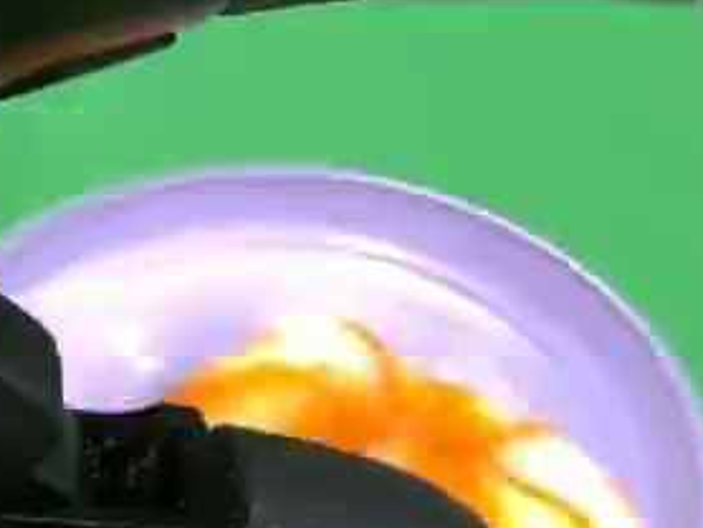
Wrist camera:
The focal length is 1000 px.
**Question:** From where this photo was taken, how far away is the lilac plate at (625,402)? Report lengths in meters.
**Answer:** about 0.229 m

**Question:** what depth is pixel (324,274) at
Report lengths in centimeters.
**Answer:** about 26.0 cm

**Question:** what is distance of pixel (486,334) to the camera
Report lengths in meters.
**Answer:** about 0.249 m

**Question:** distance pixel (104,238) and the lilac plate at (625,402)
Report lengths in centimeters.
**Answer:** about 13.2 cm

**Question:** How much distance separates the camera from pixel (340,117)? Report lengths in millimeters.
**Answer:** about 340 mm

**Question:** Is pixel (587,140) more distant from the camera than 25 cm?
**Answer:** yes

